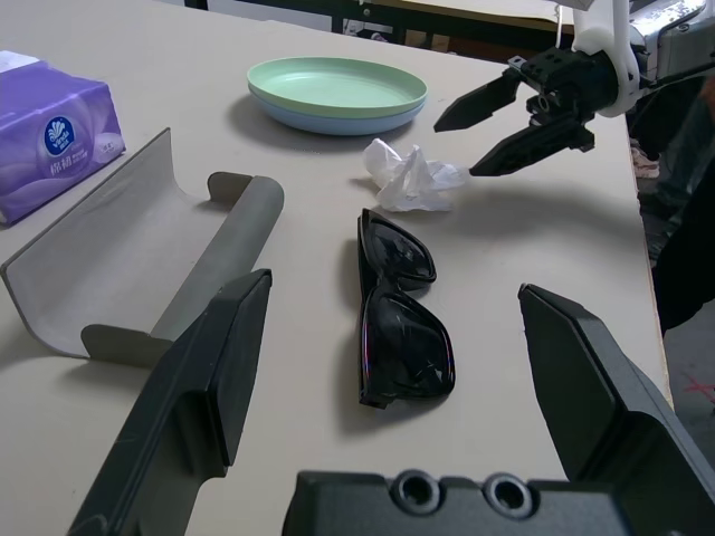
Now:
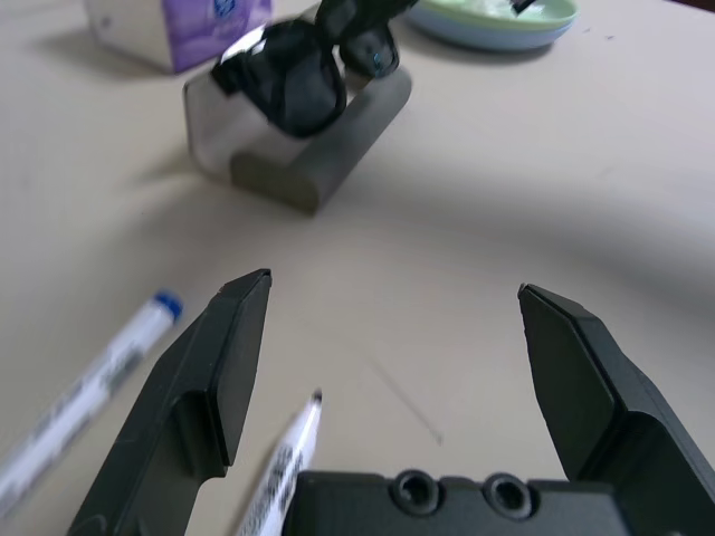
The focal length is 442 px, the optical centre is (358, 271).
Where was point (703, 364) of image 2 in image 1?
hidden
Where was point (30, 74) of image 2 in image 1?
out of view
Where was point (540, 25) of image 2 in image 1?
[397, 107]
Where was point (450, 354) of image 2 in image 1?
hidden
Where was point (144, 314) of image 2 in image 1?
out of view
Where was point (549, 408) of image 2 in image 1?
on the gripper
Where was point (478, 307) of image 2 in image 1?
[402, 443]
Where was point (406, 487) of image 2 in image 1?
on the gripper
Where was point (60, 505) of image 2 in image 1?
out of view
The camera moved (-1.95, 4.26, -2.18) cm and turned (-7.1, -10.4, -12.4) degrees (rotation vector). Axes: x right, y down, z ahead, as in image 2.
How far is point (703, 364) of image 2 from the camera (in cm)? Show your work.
In image 1: hidden, so can't triangulate
Depth by eye ≈ 22.0 cm
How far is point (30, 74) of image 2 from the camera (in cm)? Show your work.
In image 1: out of view, so can't triangulate
Depth by eye ≈ 32.8 cm
